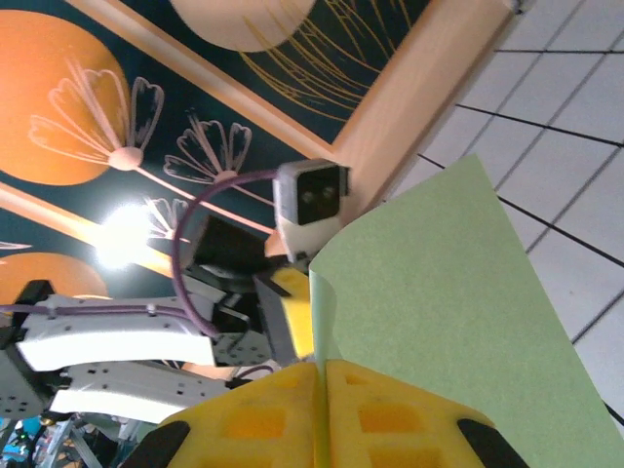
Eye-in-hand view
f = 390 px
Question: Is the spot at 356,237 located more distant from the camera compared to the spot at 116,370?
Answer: no

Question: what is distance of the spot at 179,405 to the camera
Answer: Estimated at 44.2cm.

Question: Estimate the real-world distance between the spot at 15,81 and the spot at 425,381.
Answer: It's about 71.6cm.

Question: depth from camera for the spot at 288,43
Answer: The camera is 63.7cm from the spot at 288,43.

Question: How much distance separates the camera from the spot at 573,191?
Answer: Somewhere near 40.0cm.

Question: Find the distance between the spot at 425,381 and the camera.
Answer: Close to 13.2cm.

